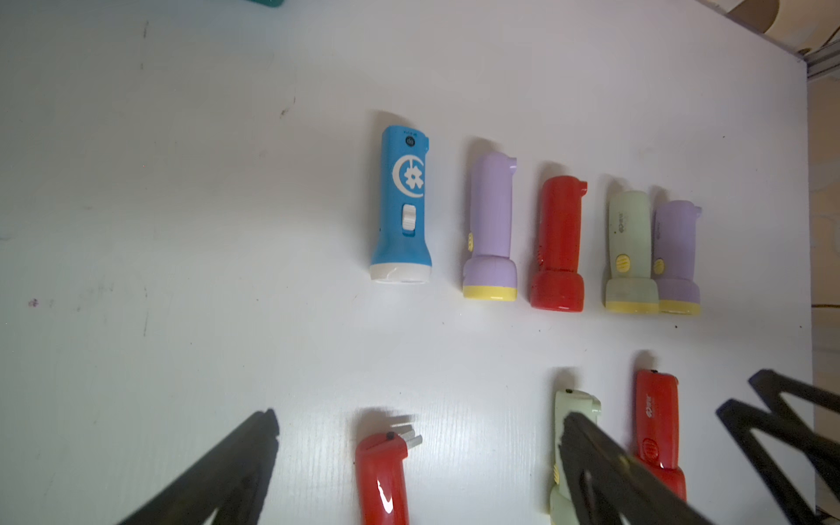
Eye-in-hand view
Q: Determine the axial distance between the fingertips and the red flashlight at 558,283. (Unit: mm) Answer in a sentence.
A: Projected onto the approach axis, the distance from the fingertips to the red flashlight at 558,283 comes to 166 mm.
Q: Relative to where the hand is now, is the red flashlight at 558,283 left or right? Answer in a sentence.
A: Measured against the claw, the red flashlight at 558,283 lies right.
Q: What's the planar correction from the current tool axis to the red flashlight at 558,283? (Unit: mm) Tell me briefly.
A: Move 126 mm to the right and 47 mm down.
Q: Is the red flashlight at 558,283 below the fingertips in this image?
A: No.
